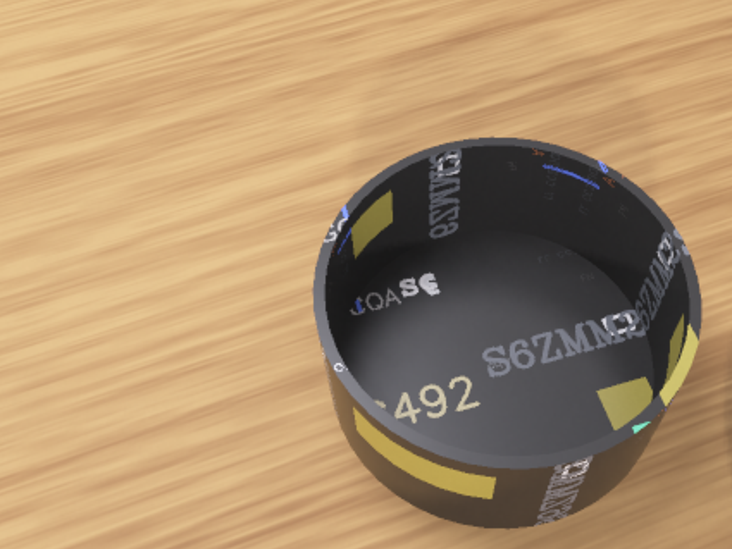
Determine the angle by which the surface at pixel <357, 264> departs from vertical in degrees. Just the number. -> 1
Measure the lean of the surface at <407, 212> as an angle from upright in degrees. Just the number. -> 0
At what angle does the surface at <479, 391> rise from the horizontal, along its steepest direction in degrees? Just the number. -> 0
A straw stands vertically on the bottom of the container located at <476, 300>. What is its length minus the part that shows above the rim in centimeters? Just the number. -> 4
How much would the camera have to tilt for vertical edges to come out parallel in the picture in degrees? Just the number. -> 57
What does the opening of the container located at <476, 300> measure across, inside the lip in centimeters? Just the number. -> 10
